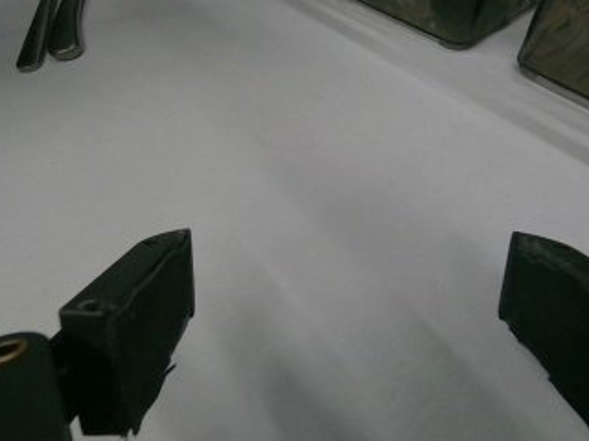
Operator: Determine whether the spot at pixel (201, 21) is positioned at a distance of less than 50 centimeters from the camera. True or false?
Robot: True
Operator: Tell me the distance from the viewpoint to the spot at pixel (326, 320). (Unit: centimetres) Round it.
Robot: 12 centimeters
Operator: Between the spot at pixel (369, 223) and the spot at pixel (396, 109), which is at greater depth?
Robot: The spot at pixel (396, 109)
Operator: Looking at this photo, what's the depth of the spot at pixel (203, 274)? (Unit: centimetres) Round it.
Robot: 14 centimeters
